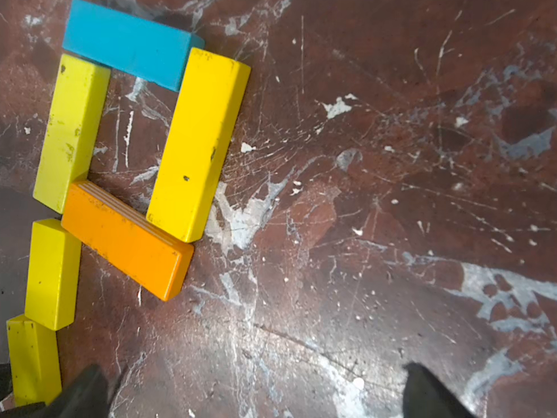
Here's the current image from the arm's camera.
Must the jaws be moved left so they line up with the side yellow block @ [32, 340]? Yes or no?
yes

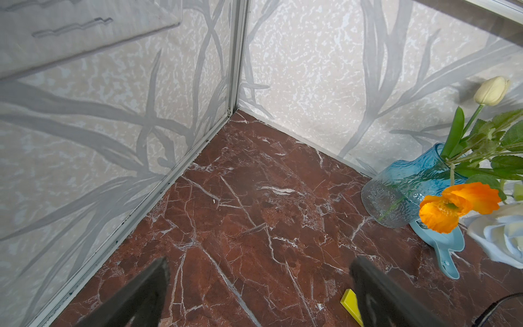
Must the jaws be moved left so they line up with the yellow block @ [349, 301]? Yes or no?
no

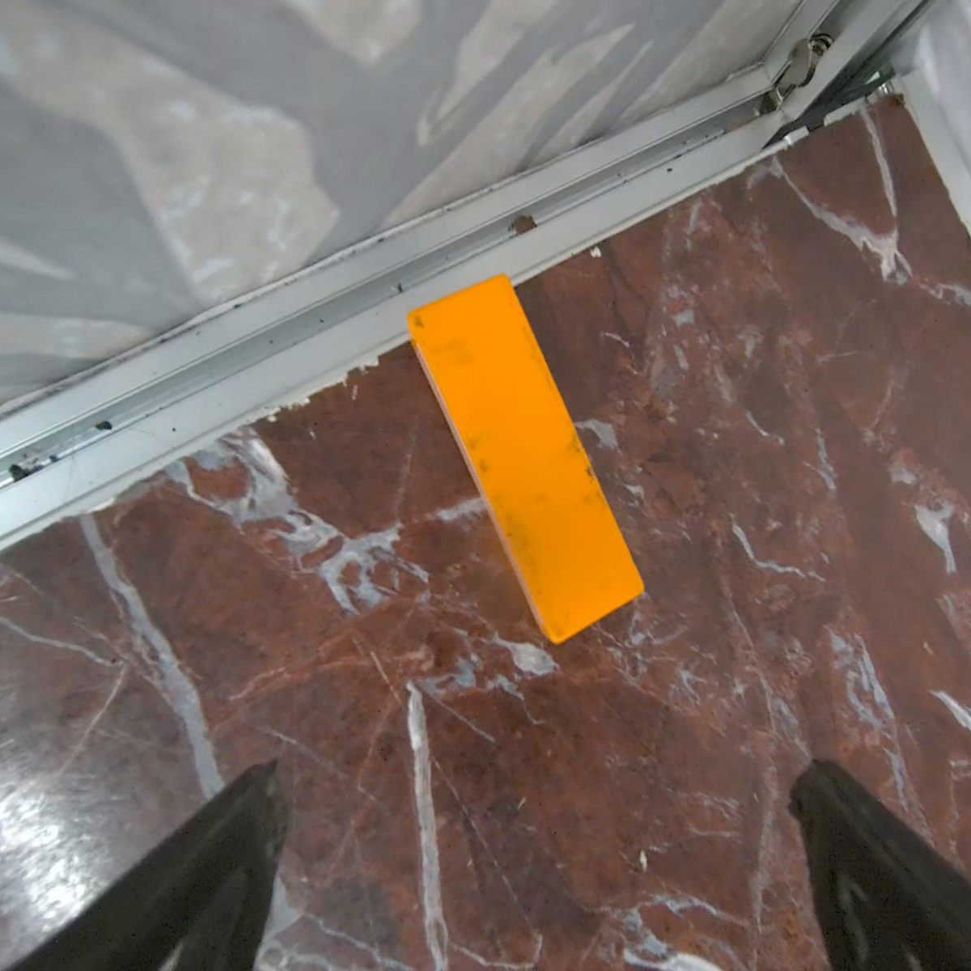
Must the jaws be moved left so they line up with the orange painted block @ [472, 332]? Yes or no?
yes

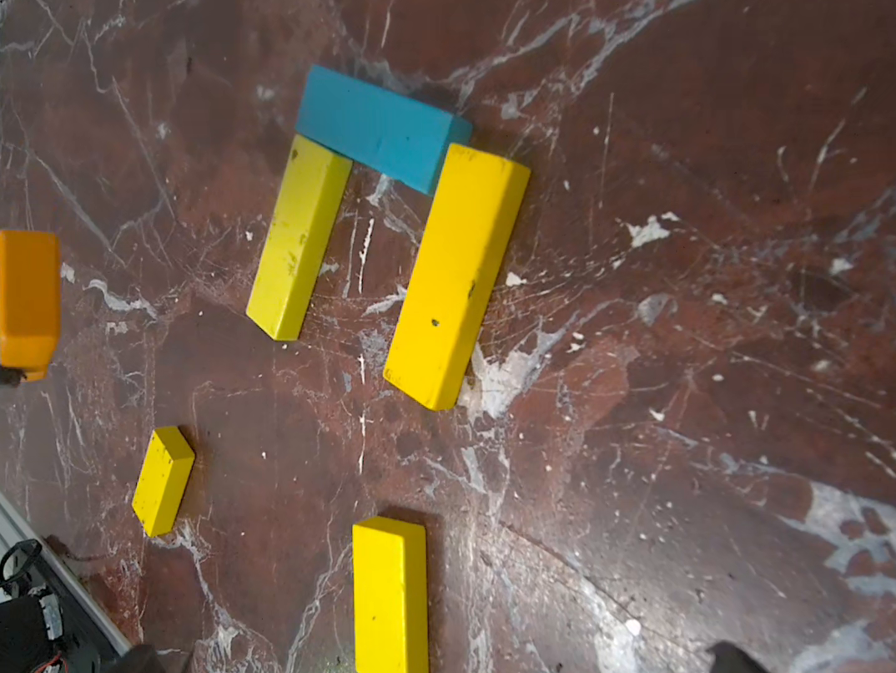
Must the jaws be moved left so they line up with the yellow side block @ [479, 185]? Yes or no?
no

